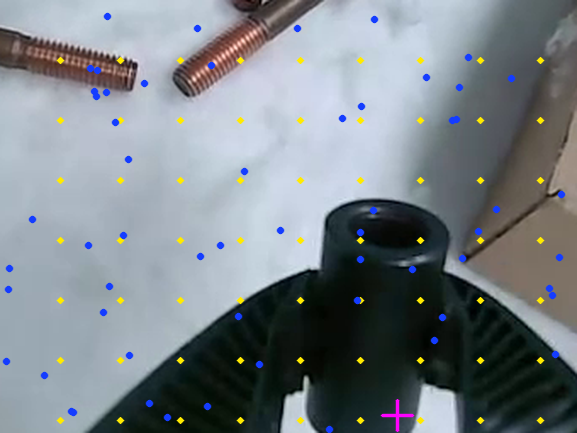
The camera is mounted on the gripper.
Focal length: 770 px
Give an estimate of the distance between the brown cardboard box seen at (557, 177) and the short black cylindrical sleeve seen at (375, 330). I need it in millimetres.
about 77 mm
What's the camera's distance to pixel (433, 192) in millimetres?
about 219 mm
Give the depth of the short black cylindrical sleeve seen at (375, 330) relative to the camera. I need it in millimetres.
about 118 mm
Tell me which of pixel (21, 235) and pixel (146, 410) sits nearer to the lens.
pixel (146, 410)
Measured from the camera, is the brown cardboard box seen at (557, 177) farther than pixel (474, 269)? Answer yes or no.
no
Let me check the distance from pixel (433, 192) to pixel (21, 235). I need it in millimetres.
about 108 mm
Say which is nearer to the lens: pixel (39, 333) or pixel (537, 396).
pixel (537, 396)
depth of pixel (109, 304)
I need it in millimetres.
about 189 mm
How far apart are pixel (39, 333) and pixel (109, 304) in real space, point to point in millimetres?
about 16 mm
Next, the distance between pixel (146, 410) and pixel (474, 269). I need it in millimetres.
about 130 mm
